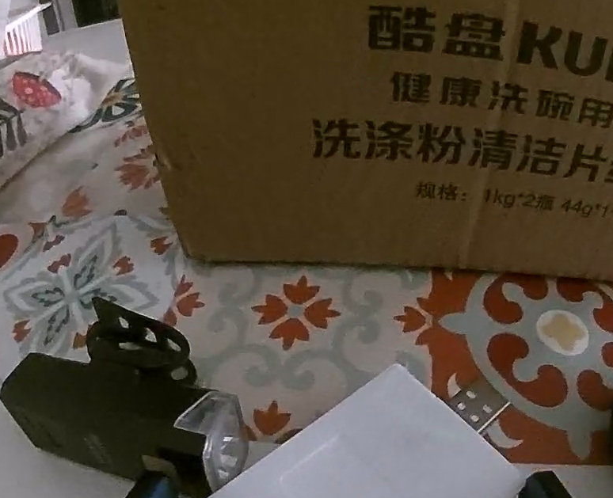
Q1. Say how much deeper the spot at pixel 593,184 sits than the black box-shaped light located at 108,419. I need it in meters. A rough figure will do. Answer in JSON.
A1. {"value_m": 0.03}

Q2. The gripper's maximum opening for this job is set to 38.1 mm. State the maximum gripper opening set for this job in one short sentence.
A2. The maximum gripper opening is set to 38.1 mm.

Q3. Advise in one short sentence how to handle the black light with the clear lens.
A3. Grip it gently by the sides of its black body and avoid pressing on the clear lens.

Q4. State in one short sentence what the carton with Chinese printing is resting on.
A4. The carton is resting on a surface with a colourful floral pattern.

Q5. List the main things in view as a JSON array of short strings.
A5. ["brown cardboard box", "black light with a clear lens", "white box-like object", "USB plug", "patterned tablecloth"]

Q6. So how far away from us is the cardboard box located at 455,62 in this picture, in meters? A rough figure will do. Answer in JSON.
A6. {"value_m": 0.12}

